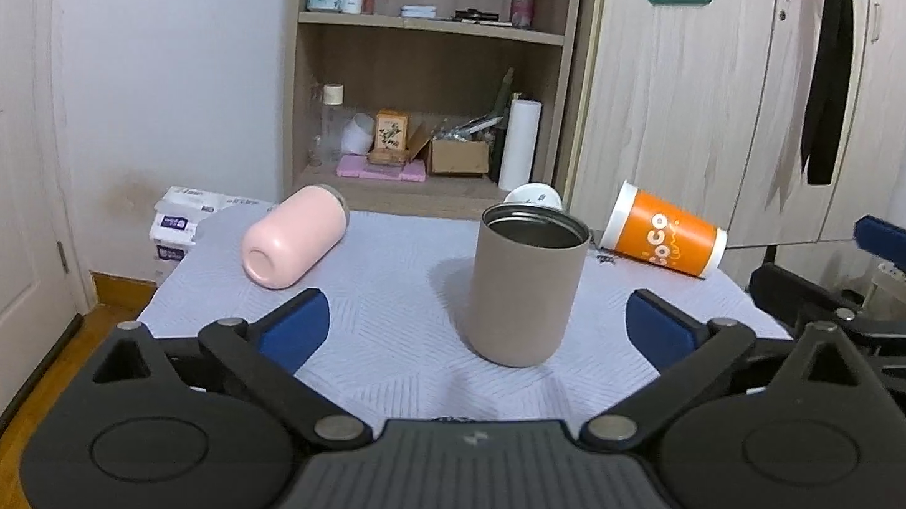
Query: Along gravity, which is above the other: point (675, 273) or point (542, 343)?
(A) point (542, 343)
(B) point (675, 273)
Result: A
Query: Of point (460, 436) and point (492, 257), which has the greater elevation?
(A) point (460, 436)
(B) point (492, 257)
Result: A
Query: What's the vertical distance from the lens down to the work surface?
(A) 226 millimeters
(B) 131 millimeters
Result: A
